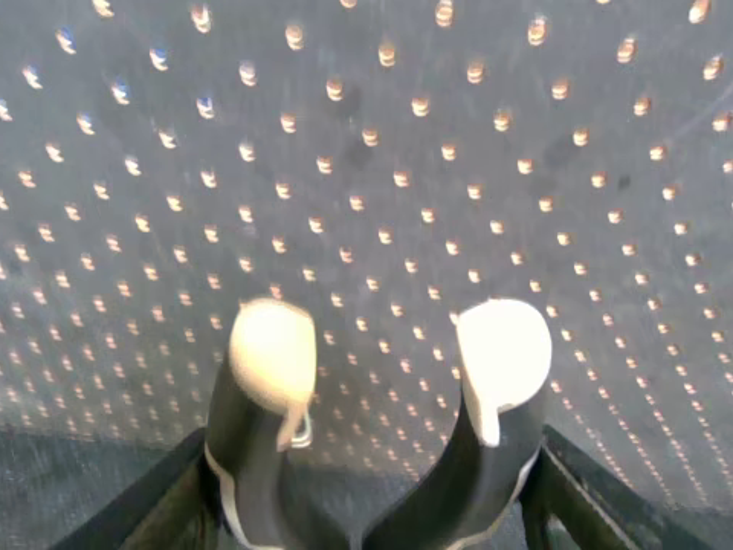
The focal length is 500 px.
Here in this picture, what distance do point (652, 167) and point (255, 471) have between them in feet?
0.528

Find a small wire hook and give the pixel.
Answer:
(297, 430)

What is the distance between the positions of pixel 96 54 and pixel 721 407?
0.332 metres

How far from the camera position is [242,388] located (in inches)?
2.92

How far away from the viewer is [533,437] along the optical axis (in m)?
0.082

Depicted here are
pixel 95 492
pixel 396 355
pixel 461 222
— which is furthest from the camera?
pixel 95 492

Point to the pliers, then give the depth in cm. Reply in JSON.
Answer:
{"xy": [263, 413], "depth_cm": 7.4}

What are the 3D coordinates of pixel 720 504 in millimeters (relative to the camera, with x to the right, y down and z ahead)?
(249, 162, 348)

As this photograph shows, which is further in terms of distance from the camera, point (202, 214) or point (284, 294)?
point (284, 294)

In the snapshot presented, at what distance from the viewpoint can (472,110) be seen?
159mm

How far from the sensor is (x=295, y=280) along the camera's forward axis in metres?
0.215

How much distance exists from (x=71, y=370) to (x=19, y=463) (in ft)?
0.219

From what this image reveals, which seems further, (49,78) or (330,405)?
(330,405)

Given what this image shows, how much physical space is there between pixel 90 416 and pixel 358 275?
0.213 m

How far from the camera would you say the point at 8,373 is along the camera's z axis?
0.281m

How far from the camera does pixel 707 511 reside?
1.161 ft

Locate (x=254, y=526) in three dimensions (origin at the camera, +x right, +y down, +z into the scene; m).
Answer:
(-0.020, 0.045, 0.087)

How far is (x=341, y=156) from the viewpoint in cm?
17.2

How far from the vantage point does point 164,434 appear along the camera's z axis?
31.5 centimetres
